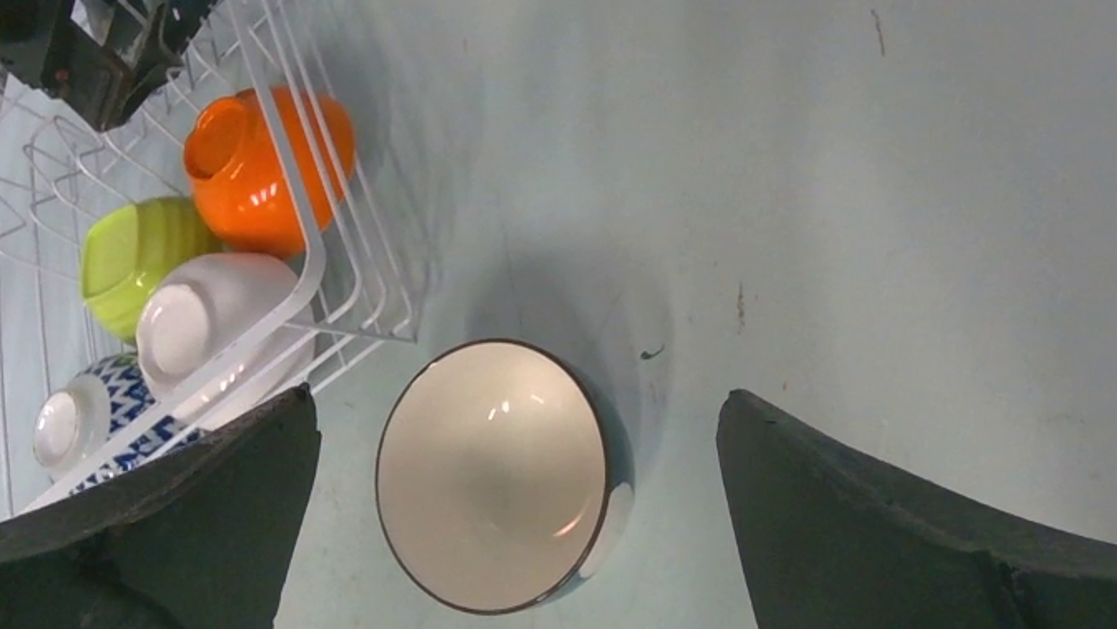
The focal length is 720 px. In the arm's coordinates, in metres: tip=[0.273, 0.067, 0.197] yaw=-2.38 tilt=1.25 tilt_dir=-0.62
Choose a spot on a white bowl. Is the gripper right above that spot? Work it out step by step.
White bowl: pixel (225, 290)
Where the gripper would land: (742, 480)
Offset right in the image: about -0.246 m
Offset up in the image: about 0.106 m
Image right, in the arm's axes = (cos(yaw), sin(yaw)) = (cos(-2.38), sin(-2.38)) = (-0.724, -0.690)
Image up, in the arm's axes = (-sin(yaw), cos(yaw)) = (0.690, -0.724)
Move = offset right * image right + offset up * image up = -0.246 * (-0.724, -0.690) + 0.106 * (0.690, -0.724) = (0.251, 0.093) m
New position = tip + move = (0.273, 0.067) + (0.251, 0.093) = (0.524, 0.160) m
Length of the move = sqrt(0.251^2 + 0.093^2) = 0.268 m
Lined up (within 0.02 m)? 0.268 >= 0.02, so no
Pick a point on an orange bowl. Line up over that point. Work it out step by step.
Orange bowl: pixel (245, 207)
Where the gripper would land: (742, 480)
Offset right in the image: about -0.250 m
Offset up in the image: about 0.161 m
Image right, in the arm's axes = (cos(yaw), sin(yaw)) = (cos(-2.38), sin(-2.38)) = (-0.724, -0.690)
Image up, in the arm's axes = (-sin(yaw), cos(yaw)) = (0.690, -0.724)
Move = offset right * image right + offset up * image up = -0.250 * (-0.724, -0.690) + 0.161 * (0.690, -0.724) = (0.292, 0.056) m
New position = tip + move = (0.273, 0.067) + (0.292, 0.056) = (0.565, 0.123) m
Length of the move = sqrt(0.292^2 + 0.056^2) = 0.297 m
Lined up already (within 0.02 m)? 0.297 >= 0.02, so no
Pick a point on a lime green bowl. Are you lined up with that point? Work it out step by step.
Lime green bowl: pixel (147, 237)
Where the gripper would land: (742, 480)
Offset right in the image: about -0.336 m
Offset up in the image: about 0.160 m
Image right, in the arm's axes = (cos(yaw), sin(yaw)) = (cos(-2.38), sin(-2.38)) = (-0.724, -0.690)
Image up, in the arm's axes = (-sin(yaw), cos(yaw)) = (0.690, -0.724)
Move = offset right * image right + offset up * image up = -0.336 * (-0.724, -0.690) + 0.160 * (0.690, -0.724) = (0.354, 0.116) m
New position = tip + move = (0.273, 0.067) + (0.354, 0.116) = (0.627, 0.183) m
Length of the move = sqrt(0.354^2 + 0.116^2) = 0.373 m
Lined up (within 0.02 m)? 0.373 >= 0.02, so no
